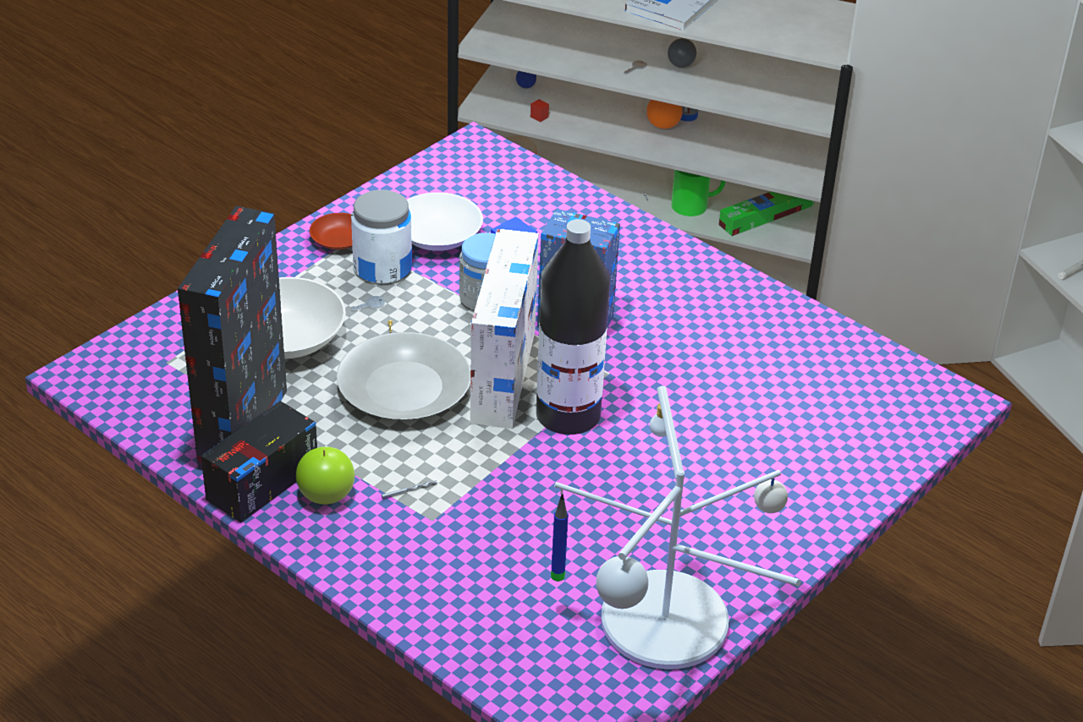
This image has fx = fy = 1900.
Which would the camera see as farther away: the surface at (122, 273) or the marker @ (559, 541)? The surface at (122, 273).
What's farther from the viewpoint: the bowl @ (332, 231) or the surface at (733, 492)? The bowl @ (332, 231).
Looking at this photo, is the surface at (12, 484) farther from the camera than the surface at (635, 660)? Yes.
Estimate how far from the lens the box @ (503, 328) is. About 2.44 m.
